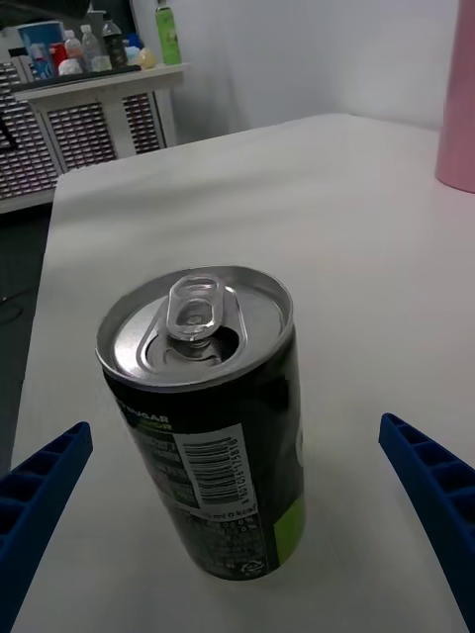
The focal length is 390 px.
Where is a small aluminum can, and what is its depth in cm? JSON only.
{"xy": [210, 386], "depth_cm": 8.5}
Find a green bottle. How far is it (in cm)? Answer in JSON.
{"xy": [165, 23], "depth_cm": 135.0}
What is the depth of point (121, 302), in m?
0.113
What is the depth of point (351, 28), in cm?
74.5
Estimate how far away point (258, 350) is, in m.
0.092
